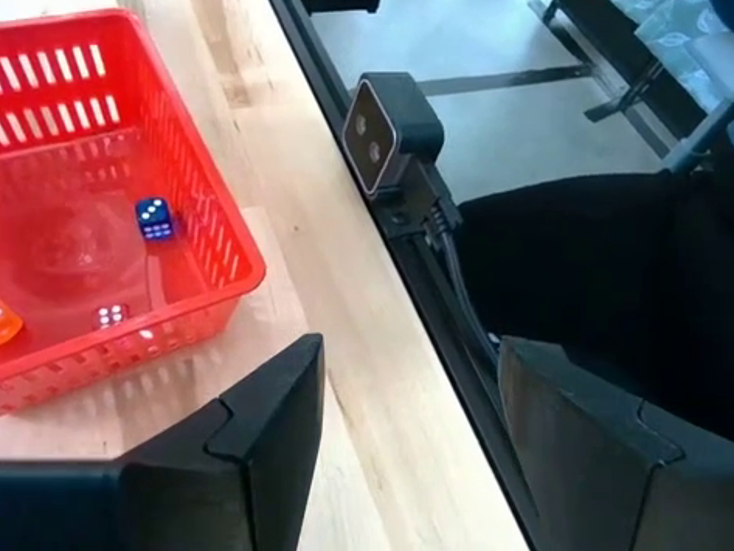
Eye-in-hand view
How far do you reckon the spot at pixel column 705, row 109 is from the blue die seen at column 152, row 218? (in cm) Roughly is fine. ~189 cm.
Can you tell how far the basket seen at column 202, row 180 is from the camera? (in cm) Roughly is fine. ~19 cm.
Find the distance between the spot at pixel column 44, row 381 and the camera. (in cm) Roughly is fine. ~16 cm.
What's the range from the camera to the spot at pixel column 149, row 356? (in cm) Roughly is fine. ~20 cm.
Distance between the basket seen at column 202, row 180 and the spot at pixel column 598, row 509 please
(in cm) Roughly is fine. ~17 cm.
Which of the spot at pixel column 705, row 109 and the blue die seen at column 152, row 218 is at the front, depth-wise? The blue die seen at column 152, row 218.
